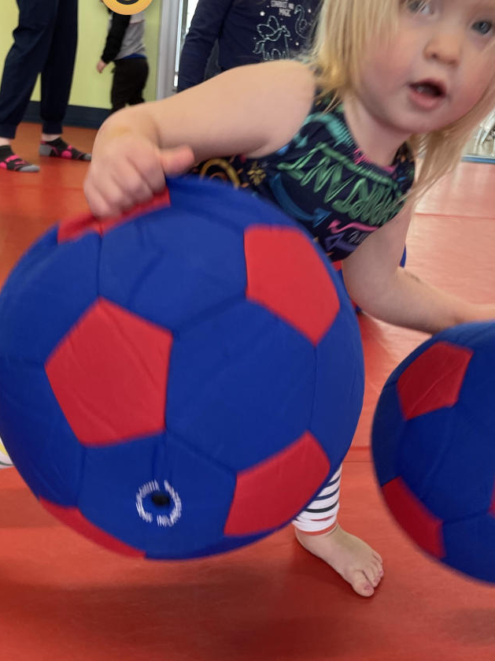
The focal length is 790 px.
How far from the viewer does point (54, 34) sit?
349 centimetres

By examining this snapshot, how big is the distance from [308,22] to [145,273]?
6.12 feet

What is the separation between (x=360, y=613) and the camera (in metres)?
0.97

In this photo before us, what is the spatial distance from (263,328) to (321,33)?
557 mm

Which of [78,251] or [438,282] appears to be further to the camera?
[438,282]

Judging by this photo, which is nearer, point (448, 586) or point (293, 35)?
point (448, 586)

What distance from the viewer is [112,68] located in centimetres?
524

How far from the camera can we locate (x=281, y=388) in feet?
2.09

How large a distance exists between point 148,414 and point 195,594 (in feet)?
1.42

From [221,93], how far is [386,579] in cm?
65

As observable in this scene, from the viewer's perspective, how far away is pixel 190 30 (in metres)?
2.38

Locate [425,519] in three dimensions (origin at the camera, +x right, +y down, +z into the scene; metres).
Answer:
(0.20, 0.21, 0.87)

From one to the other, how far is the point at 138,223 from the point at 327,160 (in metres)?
0.35

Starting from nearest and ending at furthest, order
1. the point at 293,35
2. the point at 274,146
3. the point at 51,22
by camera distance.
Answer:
the point at 274,146, the point at 293,35, the point at 51,22

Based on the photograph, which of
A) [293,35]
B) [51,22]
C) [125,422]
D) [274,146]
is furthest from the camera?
[51,22]

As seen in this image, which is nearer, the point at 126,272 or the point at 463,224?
the point at 126,272

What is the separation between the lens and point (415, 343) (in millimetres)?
1869

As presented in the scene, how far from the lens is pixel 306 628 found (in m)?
0.93

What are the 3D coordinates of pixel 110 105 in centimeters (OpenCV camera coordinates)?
(-89, -146, 521)

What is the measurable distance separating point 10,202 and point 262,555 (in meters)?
2.01

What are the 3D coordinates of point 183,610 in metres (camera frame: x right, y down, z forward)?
(-0.08, 0.34, 0.93)

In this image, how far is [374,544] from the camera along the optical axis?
1.12 meters

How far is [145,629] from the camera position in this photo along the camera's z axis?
0.89 metres
